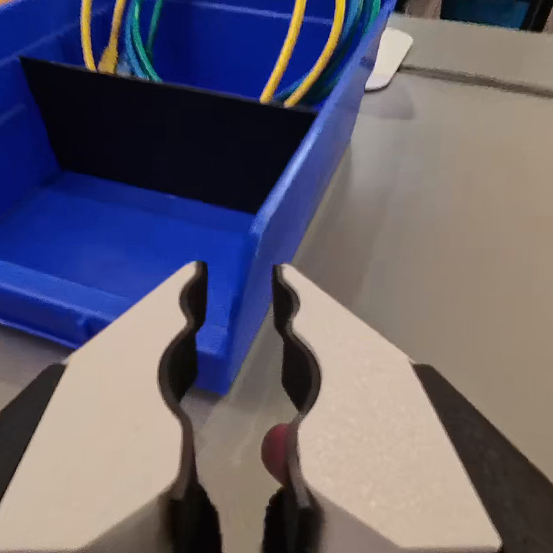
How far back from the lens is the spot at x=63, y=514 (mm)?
Close to 63 mm.
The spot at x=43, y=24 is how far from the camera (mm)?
Around 320 mm.
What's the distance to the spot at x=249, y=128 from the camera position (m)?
0.283 m, roughly.
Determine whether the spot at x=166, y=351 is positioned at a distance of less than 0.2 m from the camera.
yep
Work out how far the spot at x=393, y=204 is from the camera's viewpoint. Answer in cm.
It's 34.8 cm away.
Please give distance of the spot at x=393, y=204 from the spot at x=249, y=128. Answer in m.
The distance is about 0.120 m.
